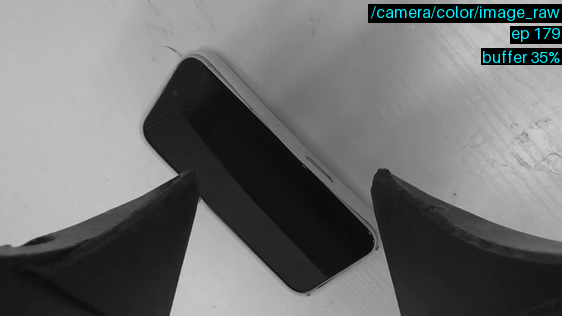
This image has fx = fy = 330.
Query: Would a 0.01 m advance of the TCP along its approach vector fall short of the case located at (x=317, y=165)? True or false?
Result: True
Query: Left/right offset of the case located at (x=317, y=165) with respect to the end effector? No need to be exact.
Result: Right 0.02 m
